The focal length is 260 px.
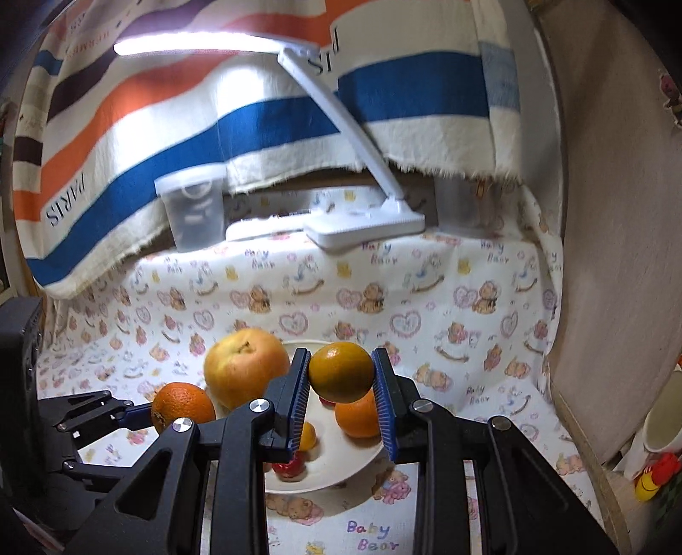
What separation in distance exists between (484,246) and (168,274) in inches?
15.16

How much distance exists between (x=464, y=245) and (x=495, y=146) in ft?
0.374

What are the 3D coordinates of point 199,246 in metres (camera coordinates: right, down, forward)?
(-0.182, -0.053, 0.298)

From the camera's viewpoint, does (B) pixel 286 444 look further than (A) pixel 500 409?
No

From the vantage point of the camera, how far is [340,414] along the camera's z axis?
0.198 m

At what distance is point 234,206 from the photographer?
0.373 metres

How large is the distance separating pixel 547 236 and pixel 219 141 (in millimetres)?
419

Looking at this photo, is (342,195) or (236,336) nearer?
(236,336)

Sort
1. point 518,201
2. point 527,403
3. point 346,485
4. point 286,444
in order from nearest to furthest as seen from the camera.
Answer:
1. point 286,444
2. point 346,485
3. point 527,403
4. point 518,201

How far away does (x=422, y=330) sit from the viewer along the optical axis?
281 mm

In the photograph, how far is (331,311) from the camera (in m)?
0.292

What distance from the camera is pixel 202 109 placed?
27.0 cm

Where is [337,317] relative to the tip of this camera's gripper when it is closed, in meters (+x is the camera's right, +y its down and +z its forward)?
(-0.005, -0.004, 0.165)

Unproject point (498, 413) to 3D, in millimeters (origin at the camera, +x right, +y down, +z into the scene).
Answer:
(178, 142, 234)

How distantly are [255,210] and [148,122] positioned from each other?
0.730 feet

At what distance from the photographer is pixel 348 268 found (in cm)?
27.0

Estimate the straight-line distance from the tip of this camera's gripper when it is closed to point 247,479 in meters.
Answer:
0.085

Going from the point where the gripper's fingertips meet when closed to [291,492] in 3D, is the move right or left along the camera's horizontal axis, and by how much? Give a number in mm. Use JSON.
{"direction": "left", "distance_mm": 34}

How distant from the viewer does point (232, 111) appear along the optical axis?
244 millimetres

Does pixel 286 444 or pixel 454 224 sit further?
pixel 454 224

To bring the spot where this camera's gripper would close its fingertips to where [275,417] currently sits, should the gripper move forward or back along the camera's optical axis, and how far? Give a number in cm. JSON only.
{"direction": "back", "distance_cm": 5.4}

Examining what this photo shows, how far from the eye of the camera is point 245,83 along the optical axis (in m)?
0.224

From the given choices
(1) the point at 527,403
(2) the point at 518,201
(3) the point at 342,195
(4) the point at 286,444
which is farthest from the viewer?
(3) the point at 342,195

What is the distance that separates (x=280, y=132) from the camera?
273mm

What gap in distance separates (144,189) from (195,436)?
1.156ft

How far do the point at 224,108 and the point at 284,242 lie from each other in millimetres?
196

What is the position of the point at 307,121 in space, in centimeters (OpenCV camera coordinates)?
(-4.5, -22.0, 29.3)
